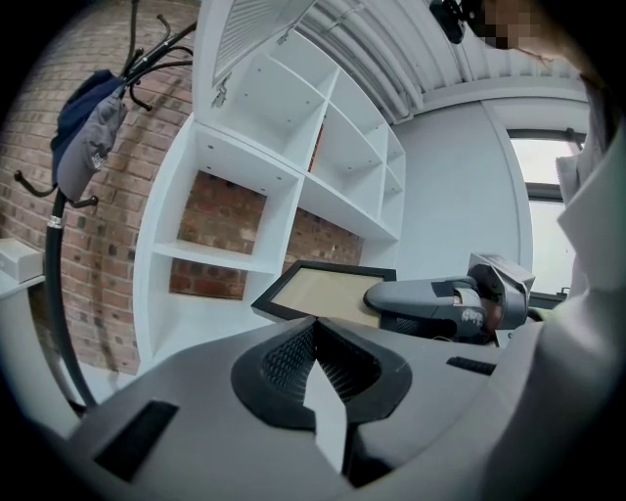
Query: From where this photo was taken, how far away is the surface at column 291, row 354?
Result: 7.6cm
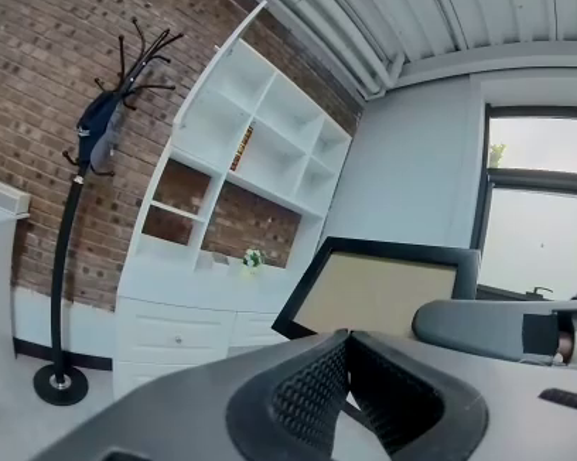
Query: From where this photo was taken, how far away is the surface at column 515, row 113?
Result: 99.3cm
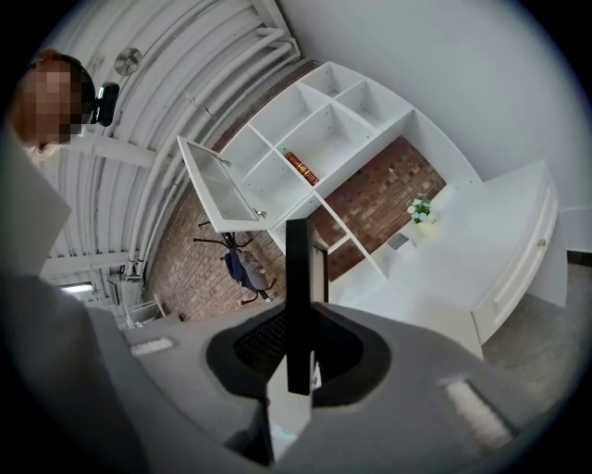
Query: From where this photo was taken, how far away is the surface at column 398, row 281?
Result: 45.5cm
